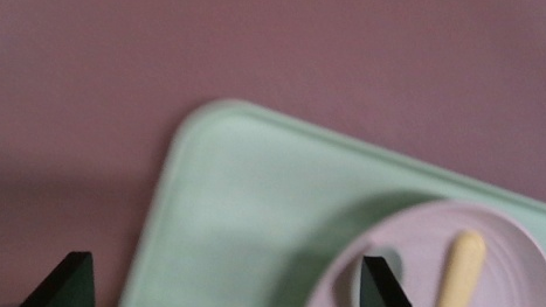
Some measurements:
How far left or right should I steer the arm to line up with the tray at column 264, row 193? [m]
right: 0.015 meters
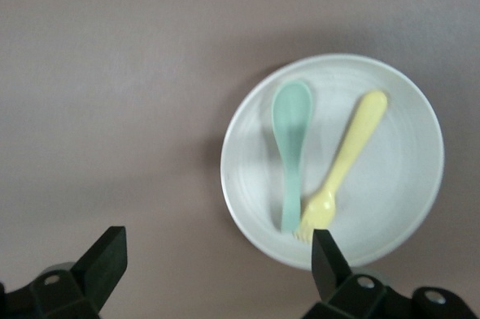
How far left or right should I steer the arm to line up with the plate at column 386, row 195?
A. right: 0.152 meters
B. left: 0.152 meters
A.
